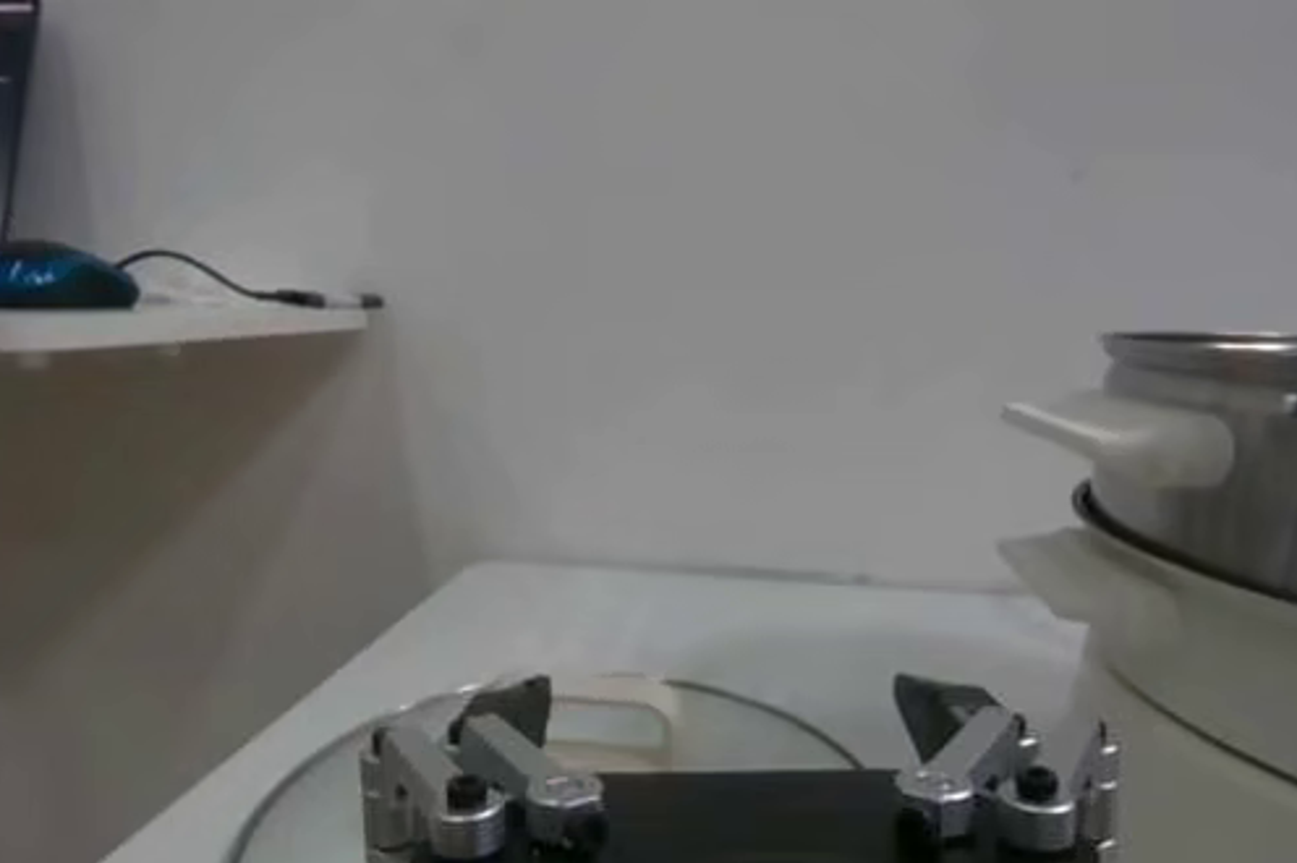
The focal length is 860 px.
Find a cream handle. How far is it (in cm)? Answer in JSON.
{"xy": [1162, 445], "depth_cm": 26.8}
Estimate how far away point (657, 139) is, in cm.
65.3
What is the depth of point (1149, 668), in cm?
30.1
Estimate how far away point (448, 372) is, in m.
0.717
